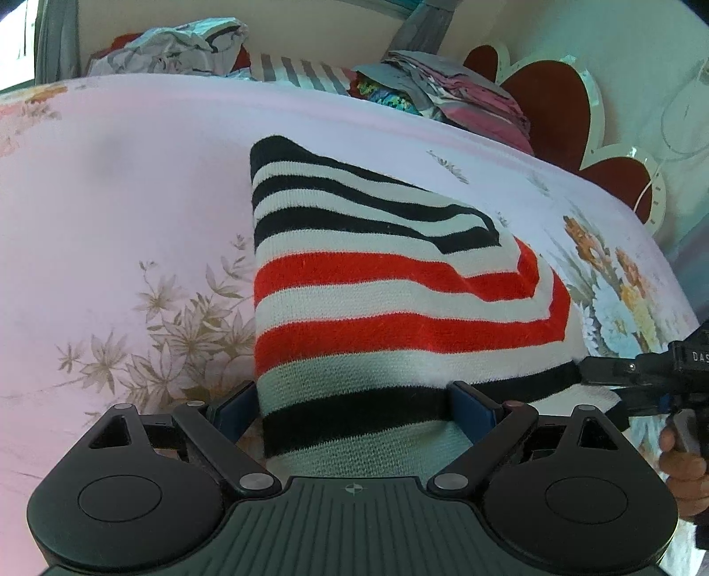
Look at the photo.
**distance camera the point at (437, 88)**
That's 869 mm.

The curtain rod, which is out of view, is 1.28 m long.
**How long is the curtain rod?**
The curtain rod is 1.28 m long.

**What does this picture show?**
It shows a striped knit cloth on a floral-sheeted bed, with gripper devices reaching toward it from the bottom and the right.

**Distance, the point at (615, 176) to the point at (437, 88)?**
It's about 730 mm.

**distance from camera to the floral bed sheet near (111, 200)?**
Maybe 172 mm.

**Estimate the real-world distance between the floral bed sheet near (111, 200) and the red scalloped headboard near (553, 106).**
Around 1559 mm.

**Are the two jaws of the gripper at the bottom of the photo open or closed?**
Open

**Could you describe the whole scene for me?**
A striped knit piece of cloth in black, red and off-white lies on a pale pink floral sheet, with a dark gripper in front of it. Another gripper device reaches in from the right, with a person's fingers visible beside it. Piles of cloth and a reddish-brown scalloped headboard with a pale border are in the background.

